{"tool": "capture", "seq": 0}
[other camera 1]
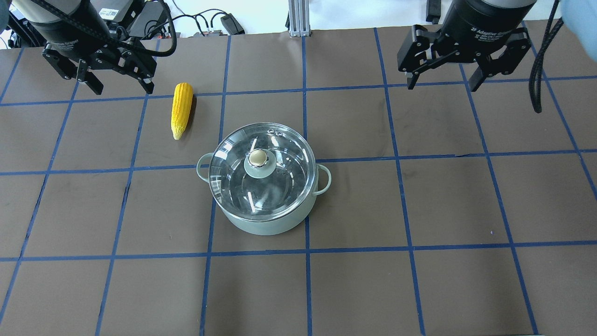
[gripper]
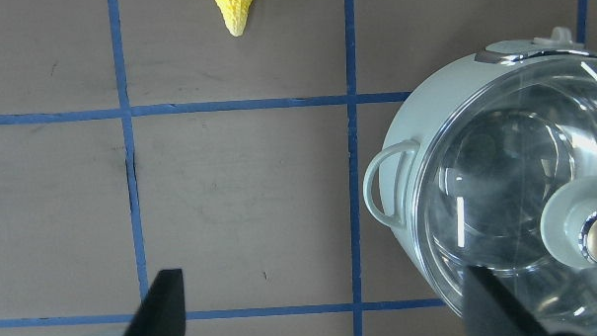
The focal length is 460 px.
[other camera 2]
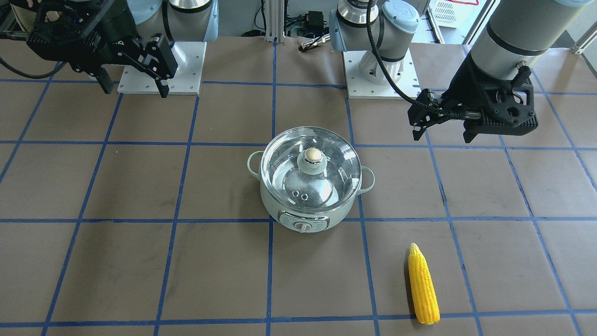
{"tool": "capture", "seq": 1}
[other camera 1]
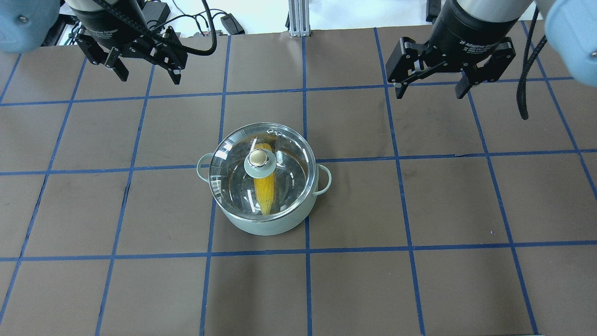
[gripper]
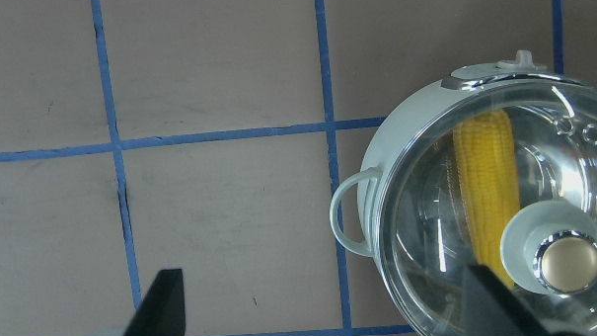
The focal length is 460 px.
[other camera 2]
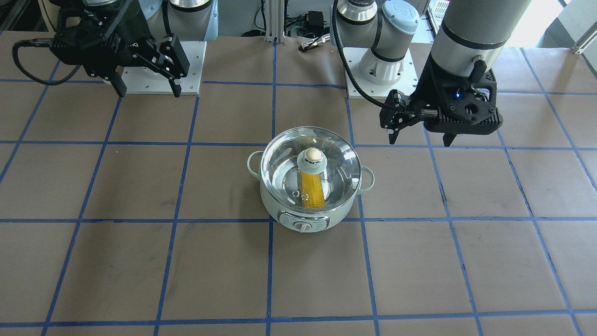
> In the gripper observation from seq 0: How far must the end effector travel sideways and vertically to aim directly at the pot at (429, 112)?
Right: 10.9 centimeters; up: 3.4 centimeters.
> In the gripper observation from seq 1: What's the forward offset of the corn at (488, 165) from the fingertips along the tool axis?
23.2 centimeters.
